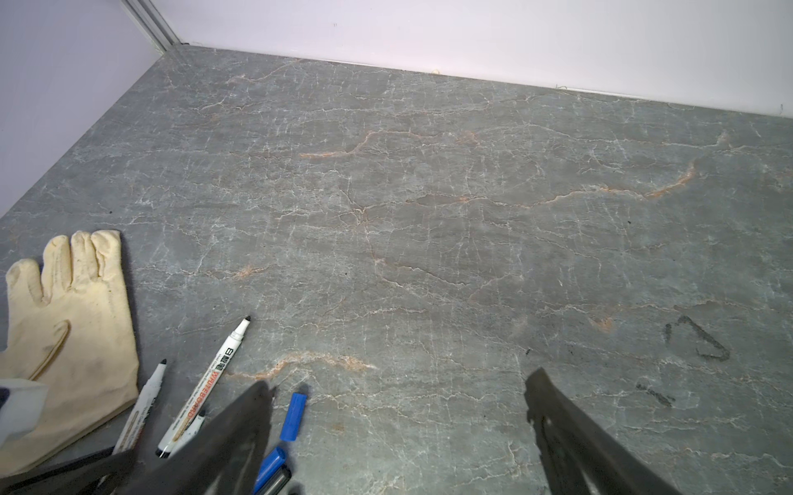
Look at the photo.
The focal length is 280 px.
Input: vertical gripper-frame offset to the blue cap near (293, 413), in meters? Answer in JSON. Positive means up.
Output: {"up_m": -0.152}
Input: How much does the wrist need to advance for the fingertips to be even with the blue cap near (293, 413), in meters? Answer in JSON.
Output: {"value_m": 0.093}
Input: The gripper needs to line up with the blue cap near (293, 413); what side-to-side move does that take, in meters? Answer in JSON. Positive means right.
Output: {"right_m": -0.093}
